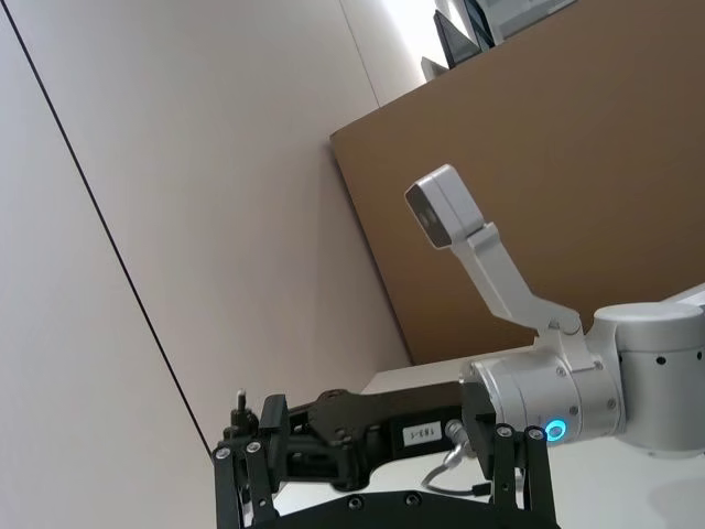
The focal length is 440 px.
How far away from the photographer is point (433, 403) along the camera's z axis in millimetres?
236

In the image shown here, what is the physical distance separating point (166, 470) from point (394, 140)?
2.318 ft

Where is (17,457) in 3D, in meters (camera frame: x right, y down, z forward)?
(-0.291, 0.173, 0.372)

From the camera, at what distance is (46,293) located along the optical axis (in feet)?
1.383

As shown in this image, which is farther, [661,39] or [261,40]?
[261,40]

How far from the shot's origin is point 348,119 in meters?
1.090

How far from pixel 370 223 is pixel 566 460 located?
0.600m

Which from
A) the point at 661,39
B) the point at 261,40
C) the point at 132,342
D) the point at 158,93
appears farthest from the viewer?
the point at 261,40

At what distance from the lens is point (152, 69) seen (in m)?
0.594

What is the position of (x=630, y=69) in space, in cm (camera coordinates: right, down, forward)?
(46.3, -31.5, 72.0)

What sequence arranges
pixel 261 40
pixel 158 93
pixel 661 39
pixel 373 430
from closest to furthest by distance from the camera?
pixel 373 430, pixel 158 93, pixel 661 39, pixel 261 40

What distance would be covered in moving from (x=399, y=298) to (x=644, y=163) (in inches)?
20.99

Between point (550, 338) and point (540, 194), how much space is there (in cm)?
62.9

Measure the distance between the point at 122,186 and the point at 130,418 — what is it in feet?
0.872

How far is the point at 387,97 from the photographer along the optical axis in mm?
1299

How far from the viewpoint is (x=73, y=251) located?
0.452 meters

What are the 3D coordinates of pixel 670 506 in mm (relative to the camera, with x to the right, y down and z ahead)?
(300, 235, 408)

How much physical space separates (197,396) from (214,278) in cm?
15.9

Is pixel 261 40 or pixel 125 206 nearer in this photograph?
pixel 125 206

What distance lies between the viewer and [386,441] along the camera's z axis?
0.745 feet

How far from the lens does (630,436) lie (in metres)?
0.263

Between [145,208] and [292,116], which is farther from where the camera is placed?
[292,116]

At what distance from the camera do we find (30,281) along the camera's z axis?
412mm
